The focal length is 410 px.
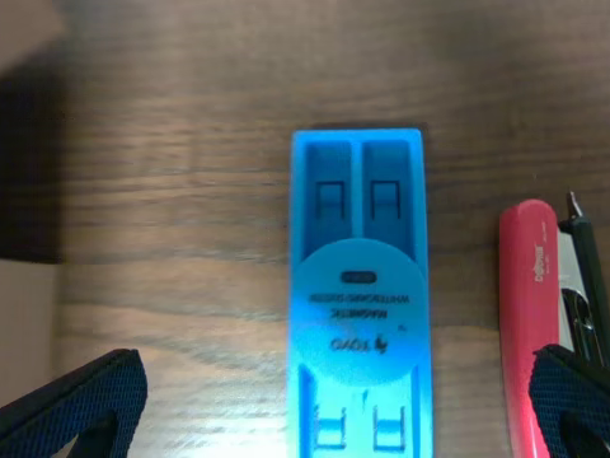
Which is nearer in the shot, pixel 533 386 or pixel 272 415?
pixel 533 386

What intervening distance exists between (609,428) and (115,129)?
21.3 centimetres

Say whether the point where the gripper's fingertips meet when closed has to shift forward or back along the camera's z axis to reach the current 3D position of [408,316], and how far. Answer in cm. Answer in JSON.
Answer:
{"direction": "forward", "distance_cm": 4.9}

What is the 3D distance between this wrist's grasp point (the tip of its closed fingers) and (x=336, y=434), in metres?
0.08

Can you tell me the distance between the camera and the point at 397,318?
0.472 feet

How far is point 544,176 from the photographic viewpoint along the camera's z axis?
174 millimetres

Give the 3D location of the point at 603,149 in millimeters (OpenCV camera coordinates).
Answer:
(132, -35, 173)

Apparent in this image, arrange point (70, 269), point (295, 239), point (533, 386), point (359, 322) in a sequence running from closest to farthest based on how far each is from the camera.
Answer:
1. point (533, 386)
2. point (359, 322)
3. point (295, 239)
4. point (70, 269)

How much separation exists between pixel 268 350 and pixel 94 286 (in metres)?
0.08

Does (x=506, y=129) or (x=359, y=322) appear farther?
(x=506, y=129)

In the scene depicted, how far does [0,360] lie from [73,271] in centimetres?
4.7

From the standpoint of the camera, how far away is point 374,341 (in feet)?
0.47

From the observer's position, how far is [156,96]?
0.664 ft

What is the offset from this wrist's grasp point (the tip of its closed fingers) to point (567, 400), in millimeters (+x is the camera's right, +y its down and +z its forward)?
(45, -1, -18)

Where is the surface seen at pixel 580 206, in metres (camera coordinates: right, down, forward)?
(0.120, -0.010, 0.170)

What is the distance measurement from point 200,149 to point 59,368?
115mm

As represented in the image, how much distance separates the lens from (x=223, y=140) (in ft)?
0.64

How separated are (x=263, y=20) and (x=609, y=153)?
17.2 cm

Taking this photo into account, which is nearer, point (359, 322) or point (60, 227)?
point (359, 322)

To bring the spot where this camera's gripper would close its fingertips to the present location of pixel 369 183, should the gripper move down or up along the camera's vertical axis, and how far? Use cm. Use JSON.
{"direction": "up", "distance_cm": 5.4}

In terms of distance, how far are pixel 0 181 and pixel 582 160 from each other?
27.0cm

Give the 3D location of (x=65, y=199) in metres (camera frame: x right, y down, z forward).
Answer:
(-0.112, -0.014, 0.199)

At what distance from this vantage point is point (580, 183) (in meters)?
0.17

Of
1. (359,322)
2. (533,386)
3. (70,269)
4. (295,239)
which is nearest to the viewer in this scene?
(533,386)

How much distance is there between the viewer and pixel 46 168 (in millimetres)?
203

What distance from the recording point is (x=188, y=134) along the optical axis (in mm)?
197

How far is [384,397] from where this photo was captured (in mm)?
160
